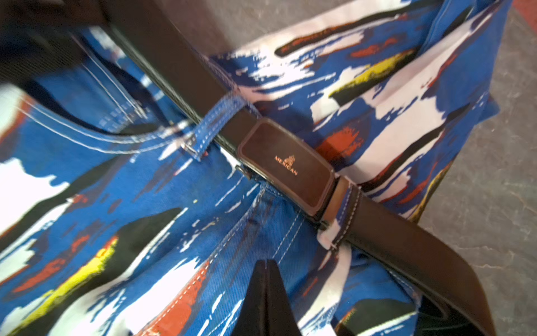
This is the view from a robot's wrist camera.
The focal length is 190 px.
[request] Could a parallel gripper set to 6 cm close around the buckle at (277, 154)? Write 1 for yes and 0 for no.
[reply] 1
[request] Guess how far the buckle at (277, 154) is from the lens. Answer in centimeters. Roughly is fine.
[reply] 13
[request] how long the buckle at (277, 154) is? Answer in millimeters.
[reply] 71
